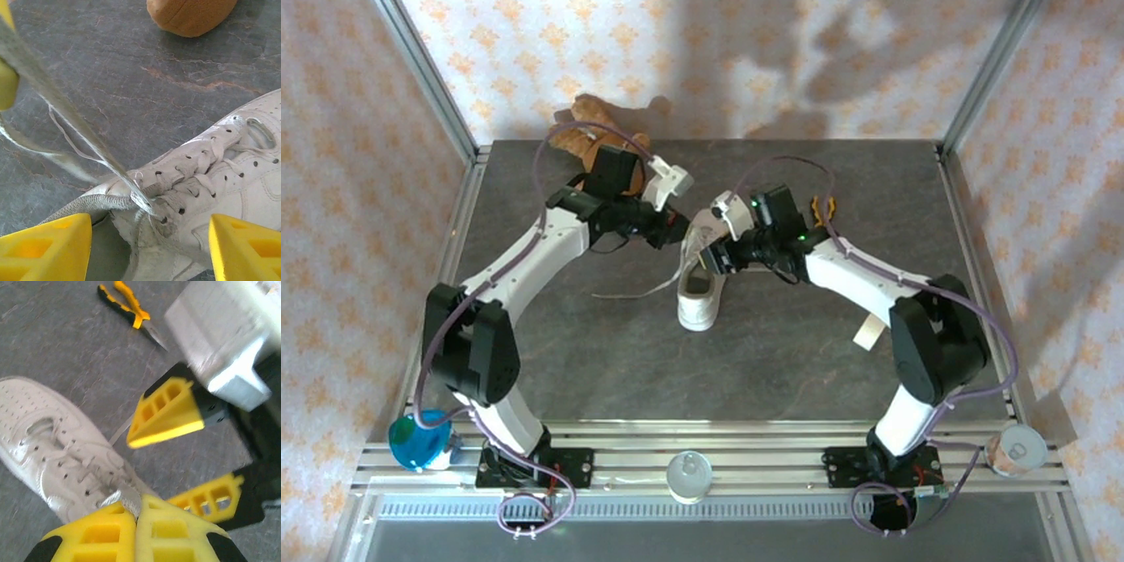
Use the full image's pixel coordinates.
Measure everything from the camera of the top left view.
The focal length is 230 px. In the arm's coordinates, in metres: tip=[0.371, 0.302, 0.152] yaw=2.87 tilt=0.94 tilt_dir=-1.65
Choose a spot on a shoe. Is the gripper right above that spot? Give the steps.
Shoe: pixel (253, 169)
Spot straight below the gripper: (163, 229)
Gap right in the image ≈ 0.055 m
Gap up in the image ≈ 0.039 m
Image right, in the arm's axes = (cos(yaw), sin(yaw)) = (cos(2.87), sin(2.87)) = (-0.963, 0.268)
Image up, in the arm's axes = (-sin(yaw), cos(yaw)) = (-0.268, -0.963)
Move = gap right × image right + gap up × image up = 0.055 × (-0.963, 0.268) + 0.039 × (-0.268, -0.963) = (-0.063, -0.023) m
Target = tip + move = (0.371, 0.302) + (-0.063, -0.023) = (0.308, 0.279) m
Length of the move = √((-0.063)² + (-0.023)²) = 0.067 m
Lined up (within 0.02 m)? 0.067 ≥ 0.02, so no
